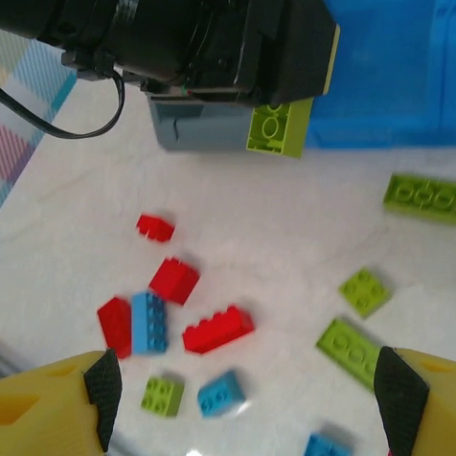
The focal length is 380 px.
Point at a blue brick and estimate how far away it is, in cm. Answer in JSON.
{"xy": [220, 394], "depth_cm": 32.8}
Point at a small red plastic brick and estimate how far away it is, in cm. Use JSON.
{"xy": [229, 326], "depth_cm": 34.6}
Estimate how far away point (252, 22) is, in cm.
14.2
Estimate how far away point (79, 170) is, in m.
0.595
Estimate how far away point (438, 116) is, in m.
0.307
